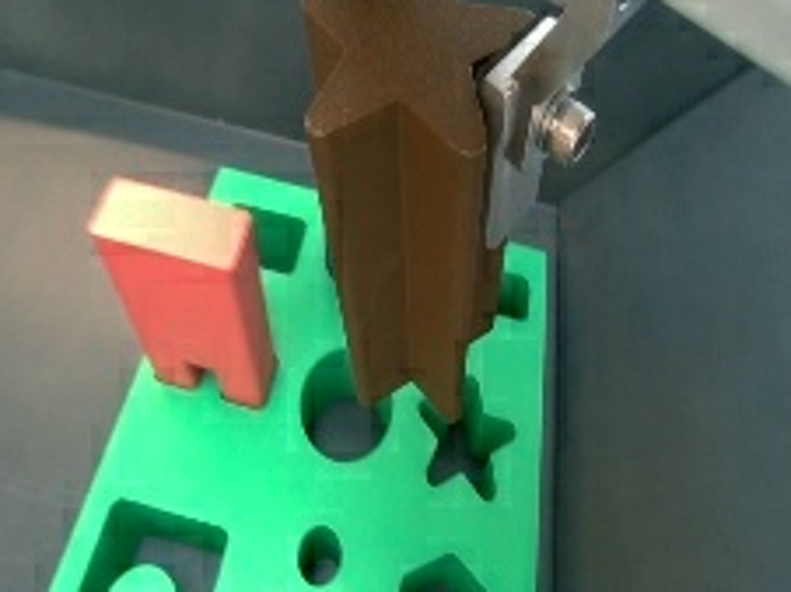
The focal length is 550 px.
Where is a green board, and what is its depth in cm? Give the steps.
Location: (316, 555)
Edges: (124, 412), (537, 522)
Apparent size = √((537 − 124)² + (522 − 412)²) = 427 px
Physical size ≈ 22.8 cm
Distance from the camera = focal length × physical size ÷ apparent size = 550 × 22.8 ÷ 427 = 29.4 cm
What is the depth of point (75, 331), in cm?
36.8
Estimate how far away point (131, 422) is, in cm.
29.4
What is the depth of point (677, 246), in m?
0.355
